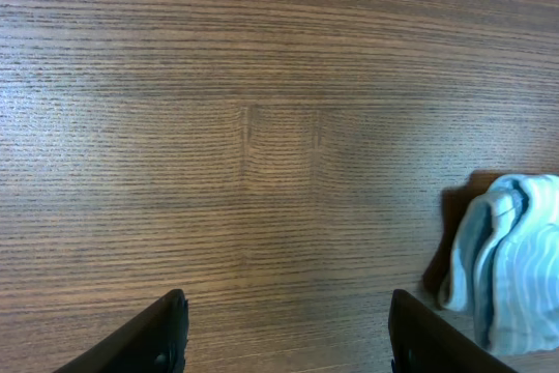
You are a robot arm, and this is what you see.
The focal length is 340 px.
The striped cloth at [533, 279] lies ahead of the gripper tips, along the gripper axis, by 87 millimeters.
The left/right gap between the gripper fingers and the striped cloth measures 148 millimeters to the right.
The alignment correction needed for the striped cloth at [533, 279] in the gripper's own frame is 148 millimeters to the right and 67 millimeters down.
